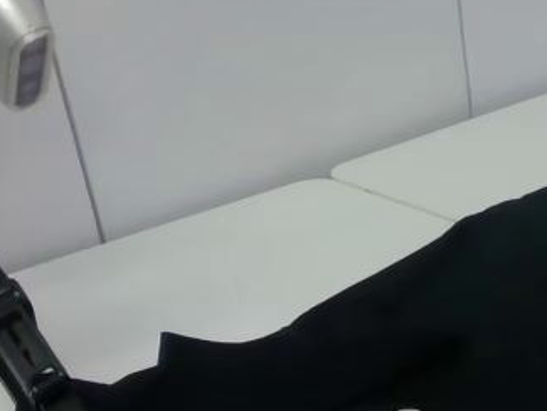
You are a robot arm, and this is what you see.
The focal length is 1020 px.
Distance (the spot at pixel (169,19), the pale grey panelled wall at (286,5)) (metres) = 0.107
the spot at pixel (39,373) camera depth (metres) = 0.495
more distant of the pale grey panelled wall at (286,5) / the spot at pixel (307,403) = pale grey panelled wall at (286,5)
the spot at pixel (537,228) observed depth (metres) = 0.679
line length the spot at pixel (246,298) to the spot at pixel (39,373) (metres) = 0.203
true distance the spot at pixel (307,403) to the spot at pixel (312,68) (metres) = 0.442
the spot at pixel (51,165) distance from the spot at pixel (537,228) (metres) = 0.378
